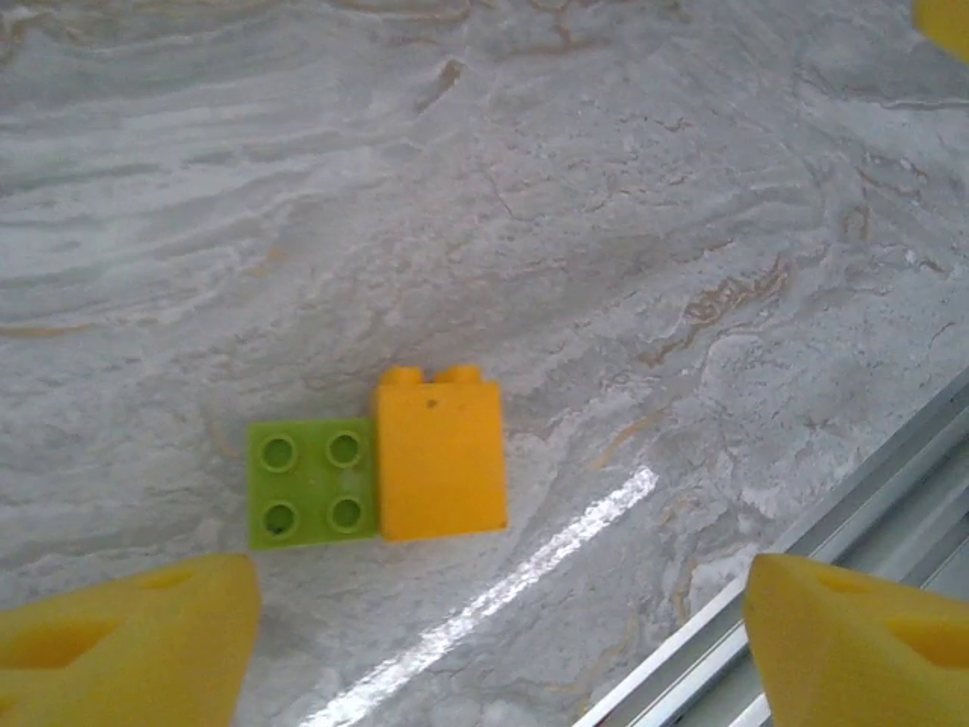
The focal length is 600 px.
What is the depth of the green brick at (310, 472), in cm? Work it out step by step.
True span ≈ 3.1 cm
Edge pixels: (308, 421), (314, 543)
Apparent span = √((314 − 308)² + (543 − 421)²) = 122 px
Distance = focal length × true span ÷ apparent span = 600 × 3.1 ÷ 122 = 15.2 cm
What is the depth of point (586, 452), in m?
0.20
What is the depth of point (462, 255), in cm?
19.0
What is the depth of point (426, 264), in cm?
18.6
